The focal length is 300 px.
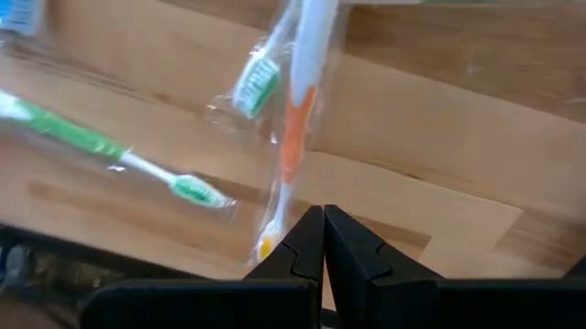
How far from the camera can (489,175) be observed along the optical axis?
0.155 metres

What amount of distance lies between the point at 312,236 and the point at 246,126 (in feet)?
0.315

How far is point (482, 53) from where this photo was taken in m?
0.127

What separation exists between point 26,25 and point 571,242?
31.2 centimetres

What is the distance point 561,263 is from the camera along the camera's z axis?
17.7cm

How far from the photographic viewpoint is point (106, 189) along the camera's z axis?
0.639ft

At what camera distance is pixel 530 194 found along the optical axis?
157 mm

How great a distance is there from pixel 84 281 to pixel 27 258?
48 mm

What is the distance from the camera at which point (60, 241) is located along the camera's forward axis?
0.225 metres

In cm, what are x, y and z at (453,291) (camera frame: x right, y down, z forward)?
(1.8, 1.5, 3.5)

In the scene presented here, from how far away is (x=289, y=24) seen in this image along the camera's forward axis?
0.428ft

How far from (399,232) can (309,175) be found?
67mm

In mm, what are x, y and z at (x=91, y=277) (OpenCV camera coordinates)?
(-163, 89, 230)

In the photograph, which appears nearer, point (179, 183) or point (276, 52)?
point (276, 52)

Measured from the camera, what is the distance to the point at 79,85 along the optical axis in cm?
16.0

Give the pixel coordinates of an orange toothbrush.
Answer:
(295,129)

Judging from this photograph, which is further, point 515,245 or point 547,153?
point 515,245

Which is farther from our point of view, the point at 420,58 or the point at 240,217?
the point at 240,217
